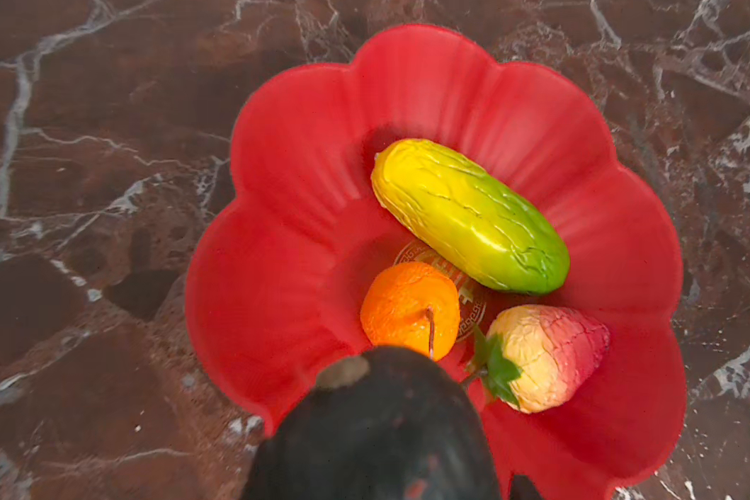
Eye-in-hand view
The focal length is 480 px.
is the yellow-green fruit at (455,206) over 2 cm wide Yes.
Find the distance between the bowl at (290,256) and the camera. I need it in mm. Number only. 240
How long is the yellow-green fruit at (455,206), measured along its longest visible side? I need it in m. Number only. 0.120
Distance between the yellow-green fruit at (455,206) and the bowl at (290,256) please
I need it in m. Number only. 0.087
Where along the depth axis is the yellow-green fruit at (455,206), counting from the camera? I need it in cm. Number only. 24.3
